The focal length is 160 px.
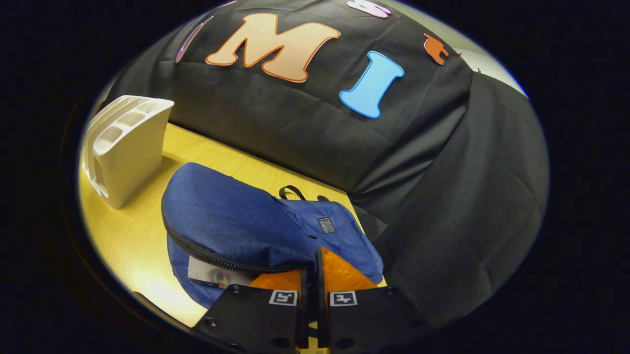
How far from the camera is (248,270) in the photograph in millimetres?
89

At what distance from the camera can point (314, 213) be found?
34.6 centimetres

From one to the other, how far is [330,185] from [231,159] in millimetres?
383

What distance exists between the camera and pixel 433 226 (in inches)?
21.91

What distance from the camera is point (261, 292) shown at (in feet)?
0.208

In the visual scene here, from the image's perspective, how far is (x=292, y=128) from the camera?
46.3 centimetres

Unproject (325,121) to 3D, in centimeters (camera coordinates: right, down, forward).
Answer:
(3.2, -21.4, 46.0)

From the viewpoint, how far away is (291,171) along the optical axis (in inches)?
22.29

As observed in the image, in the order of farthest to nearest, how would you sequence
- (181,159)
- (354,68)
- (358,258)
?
(354,68) → (181,159) → (358,258)

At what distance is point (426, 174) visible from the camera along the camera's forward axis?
0.629 m

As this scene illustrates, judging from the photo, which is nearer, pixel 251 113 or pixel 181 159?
pixel 181 159

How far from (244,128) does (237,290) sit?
1.647 feet

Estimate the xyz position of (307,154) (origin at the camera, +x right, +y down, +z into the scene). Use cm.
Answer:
(-2.6, -10.6, 52.5)

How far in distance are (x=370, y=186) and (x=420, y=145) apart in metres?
0.303

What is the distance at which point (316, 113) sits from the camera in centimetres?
44.1

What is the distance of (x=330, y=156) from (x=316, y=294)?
0.500 m

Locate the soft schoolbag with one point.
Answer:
[236, 226]

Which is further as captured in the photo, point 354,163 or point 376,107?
point 354,163
